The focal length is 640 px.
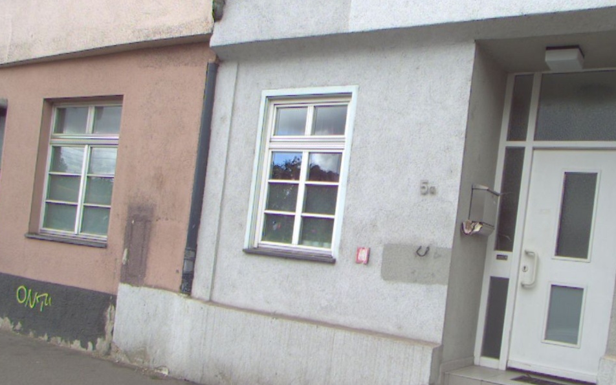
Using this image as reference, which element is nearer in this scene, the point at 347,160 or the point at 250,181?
the point at 347,160

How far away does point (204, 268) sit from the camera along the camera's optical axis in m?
7.16

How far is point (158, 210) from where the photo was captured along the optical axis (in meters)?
7.58

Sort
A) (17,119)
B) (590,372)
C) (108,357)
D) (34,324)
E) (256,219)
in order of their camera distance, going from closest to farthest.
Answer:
(590,372) < (256,219) < (108,357) < (34,324) < (17,119)

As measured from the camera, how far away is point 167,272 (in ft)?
24.3

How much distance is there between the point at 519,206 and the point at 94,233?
537 centimetres

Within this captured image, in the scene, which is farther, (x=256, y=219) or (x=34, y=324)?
(x=34, y=324)

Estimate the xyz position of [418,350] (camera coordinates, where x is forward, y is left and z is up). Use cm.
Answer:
(540, -97, -132)

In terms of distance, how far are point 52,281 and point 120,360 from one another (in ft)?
5.42

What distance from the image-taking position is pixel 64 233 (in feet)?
28.8

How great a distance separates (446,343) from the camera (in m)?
5.50

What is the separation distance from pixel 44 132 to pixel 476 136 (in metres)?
6.10

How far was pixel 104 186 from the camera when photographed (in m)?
8.48

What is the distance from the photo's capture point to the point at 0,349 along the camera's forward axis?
7.62 metres

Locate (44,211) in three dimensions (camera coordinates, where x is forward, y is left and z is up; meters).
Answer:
(9.07, 3.64, -0.27)

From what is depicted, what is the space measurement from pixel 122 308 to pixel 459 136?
447 centimetres

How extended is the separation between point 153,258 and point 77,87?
2.66 meters

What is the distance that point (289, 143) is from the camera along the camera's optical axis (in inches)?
272

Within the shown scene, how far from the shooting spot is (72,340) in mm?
8103

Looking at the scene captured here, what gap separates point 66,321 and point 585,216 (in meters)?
6.49

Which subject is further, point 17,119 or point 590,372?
point 17,119

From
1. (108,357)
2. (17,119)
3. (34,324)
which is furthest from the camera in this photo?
(17,119)

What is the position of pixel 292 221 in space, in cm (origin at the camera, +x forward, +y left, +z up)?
(695, 16, -31)
